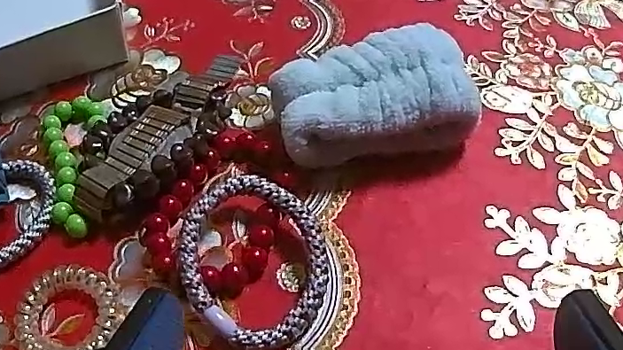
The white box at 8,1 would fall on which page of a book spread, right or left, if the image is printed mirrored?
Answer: right
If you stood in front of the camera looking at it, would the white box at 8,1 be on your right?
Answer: yes
